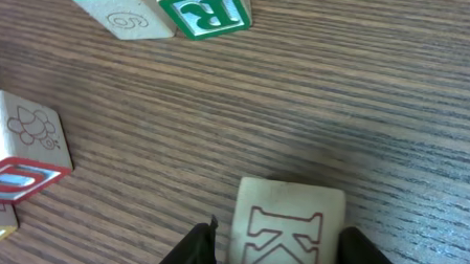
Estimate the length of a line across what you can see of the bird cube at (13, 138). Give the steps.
True size: about 4.4 cm
Opposite edges: (13, 95), (13, 202)
Apparent size = 202 - 95 = 107 px
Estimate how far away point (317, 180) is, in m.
0.124
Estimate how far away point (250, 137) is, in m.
0.134
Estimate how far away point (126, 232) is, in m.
0.131
